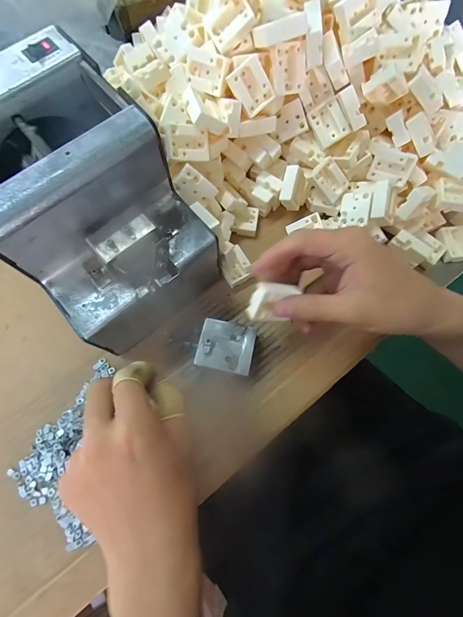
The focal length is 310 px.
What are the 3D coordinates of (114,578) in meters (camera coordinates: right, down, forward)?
(-0.068, 0.156, 0.180)

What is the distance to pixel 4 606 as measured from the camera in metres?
0.232

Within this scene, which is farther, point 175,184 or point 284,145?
point 284,145

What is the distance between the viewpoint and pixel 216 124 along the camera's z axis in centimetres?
26.2

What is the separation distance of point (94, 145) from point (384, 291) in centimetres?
20.9

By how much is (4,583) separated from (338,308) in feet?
1.066

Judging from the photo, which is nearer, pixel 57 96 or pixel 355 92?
pixel 57 96

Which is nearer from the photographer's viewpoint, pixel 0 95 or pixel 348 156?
pixel 0 95

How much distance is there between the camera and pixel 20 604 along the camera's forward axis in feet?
0.765

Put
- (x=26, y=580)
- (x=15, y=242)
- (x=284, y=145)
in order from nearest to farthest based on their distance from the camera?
(x=15, y=242) < (x=26, y=580) < (x=284, y=145)

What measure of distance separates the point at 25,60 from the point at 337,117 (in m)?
0.249

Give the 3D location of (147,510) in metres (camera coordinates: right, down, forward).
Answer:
(-0.048, 0.115, 0.177)

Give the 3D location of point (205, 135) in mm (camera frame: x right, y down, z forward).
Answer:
(-22, -149, 267)

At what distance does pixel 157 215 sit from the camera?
0.248 meters

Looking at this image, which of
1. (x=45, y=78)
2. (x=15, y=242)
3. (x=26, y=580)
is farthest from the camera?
(x=26, y=580)

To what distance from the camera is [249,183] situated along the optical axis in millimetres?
321

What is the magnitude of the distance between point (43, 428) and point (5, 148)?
0.736 feet

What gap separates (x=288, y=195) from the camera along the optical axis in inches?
11.83

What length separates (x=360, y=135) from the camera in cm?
29.7

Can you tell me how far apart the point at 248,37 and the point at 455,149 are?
207 mm

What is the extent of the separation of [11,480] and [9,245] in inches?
7.95

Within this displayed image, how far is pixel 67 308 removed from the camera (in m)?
0.225

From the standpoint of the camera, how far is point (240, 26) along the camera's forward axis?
0.803 ft
